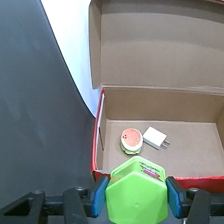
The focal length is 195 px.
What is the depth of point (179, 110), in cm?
43.9
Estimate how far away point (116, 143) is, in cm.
43.2
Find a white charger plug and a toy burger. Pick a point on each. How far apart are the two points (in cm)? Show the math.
White charger plug: pixel (155, 138), depth ≈ 42.2 cm
Toy burger: pixel (130, 141), depth ≈ 39.6 cm
Gap across the image ≈ 5.2 cm
Depth gap = 42.2 − 39.6 = 2.6 cm
Distance = √(gap across the image² + depth gap²) = √(5.2² + 2.6²) = 5.8 cm
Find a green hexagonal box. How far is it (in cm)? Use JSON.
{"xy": [137, 200], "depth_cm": 12.3}
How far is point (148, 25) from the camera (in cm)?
31.7
